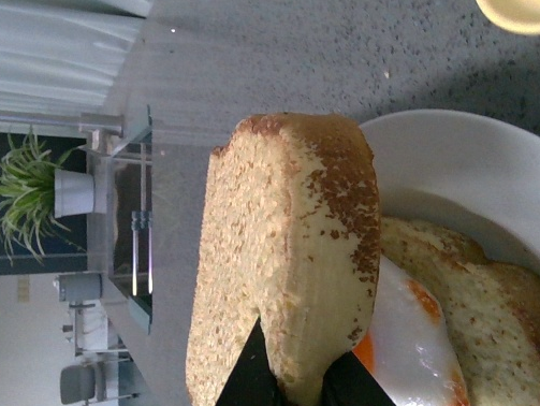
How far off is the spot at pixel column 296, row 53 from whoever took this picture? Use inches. It's 11.4 in away.
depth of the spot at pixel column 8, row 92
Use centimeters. I'd say 111.0 cm.
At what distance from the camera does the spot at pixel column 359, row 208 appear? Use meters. I'd say 0.074 m.
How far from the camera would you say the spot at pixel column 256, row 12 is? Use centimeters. It's about 34.8 cm away.
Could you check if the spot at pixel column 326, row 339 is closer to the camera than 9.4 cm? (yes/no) yes
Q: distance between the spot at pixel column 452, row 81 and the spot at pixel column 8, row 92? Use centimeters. They're about 123.9 cm apart.
